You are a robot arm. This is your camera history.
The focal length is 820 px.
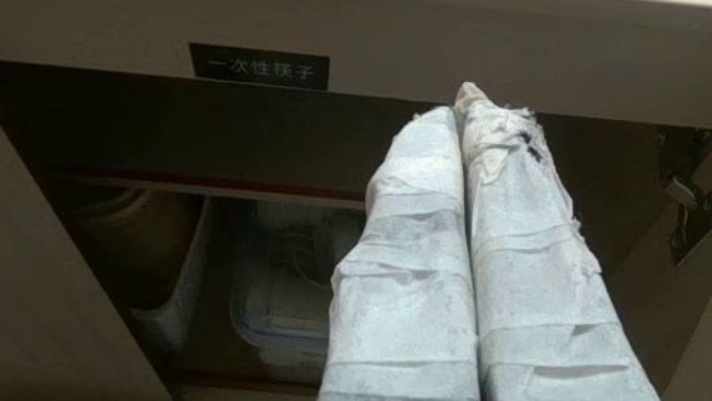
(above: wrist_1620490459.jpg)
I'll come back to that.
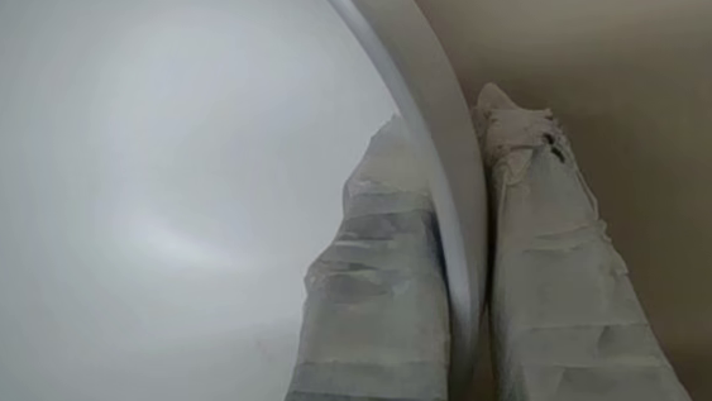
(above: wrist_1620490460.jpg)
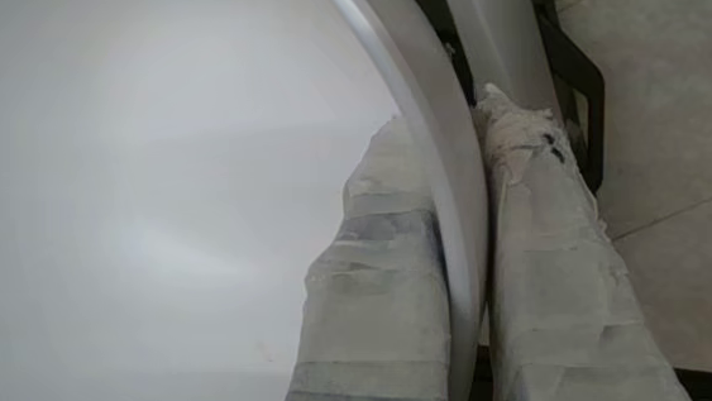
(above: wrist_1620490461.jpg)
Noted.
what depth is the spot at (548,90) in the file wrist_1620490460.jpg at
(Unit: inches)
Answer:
In camera coordinates, the spot at (548,90) in the file wrist_1620490460.jpg has a depth of 5.9 inches.
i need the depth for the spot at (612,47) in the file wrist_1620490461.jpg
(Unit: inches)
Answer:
The distance between the lens and the spot at (612,47) in the file wrist_1620490461.jpg is 38.0 inches.
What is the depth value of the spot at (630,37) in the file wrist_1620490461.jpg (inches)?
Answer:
Seen from the camera, the spot at (630,37) in the file wrist_1620490461.jpg lies at a depth of 37.6 inches.
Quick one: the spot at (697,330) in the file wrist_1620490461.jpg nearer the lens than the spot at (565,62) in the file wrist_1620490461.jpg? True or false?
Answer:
False.
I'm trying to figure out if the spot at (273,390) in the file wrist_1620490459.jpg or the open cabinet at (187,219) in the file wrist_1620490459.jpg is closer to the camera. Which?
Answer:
Comparing how far the spot at (273,390) in the file wrist_1620490459.jpg and the open cabinet at (187,219) in the file wrist_1620490459.jpg are from the camera, the nearer is the open cabinet at (187,219) in the file wrist_1620490459.jpg.
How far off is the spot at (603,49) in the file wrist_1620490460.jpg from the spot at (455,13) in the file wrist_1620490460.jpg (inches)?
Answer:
The spot at (455,13) in the file wrist_1620490460.jpg and the spot at (603,49) in the file wrist_1620490460.jpg are 1.1 inches apart.
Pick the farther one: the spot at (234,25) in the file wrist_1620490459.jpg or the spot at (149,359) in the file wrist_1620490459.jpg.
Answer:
Of the spot at (234,25) in the file wrist_1620490459.jpg and the spot at (149,359) in the file wrist_1620490459.jpg, the one with the larger depth is the spot at (149,359) in the file wrist_1620490459.jpg.
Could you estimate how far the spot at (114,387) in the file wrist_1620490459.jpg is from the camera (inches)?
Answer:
The spot at (114,387) in the file wrist_1620490459.jpg appears at a camera distance of 41.6 inches.
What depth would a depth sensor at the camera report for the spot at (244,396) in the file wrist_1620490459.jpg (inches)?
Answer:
Looking through the camera, the spot at (244,396) in the file wrist_1620490459.jpg is about 45.5 inches away.
